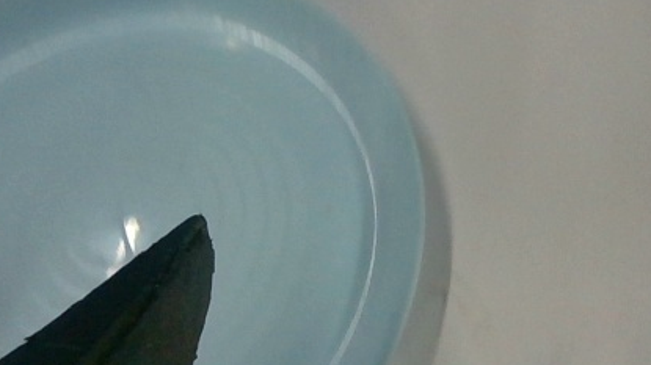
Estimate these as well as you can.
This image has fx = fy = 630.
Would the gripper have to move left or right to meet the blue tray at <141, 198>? left
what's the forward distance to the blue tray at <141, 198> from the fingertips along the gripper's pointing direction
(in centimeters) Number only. 7.6
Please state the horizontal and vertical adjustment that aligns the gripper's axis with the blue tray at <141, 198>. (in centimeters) left: 9.5 and down: 5.5
